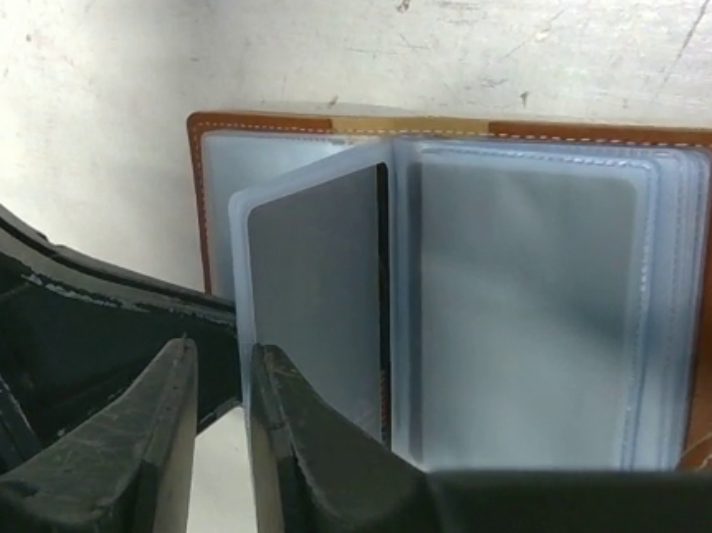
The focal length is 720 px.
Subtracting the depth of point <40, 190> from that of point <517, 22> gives -14 centimetres.
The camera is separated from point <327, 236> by 17 centimetres.
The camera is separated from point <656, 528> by 3 centimetres.
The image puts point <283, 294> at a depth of 16 centimetres.
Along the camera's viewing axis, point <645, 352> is 16 centimetres out.
